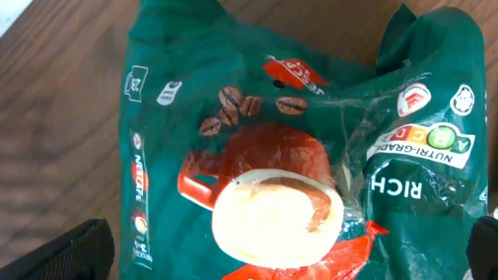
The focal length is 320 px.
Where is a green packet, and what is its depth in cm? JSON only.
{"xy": [304, 156], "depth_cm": 12.2}
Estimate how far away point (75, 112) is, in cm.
24.9
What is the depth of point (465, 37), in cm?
13.2
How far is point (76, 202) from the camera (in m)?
0.250
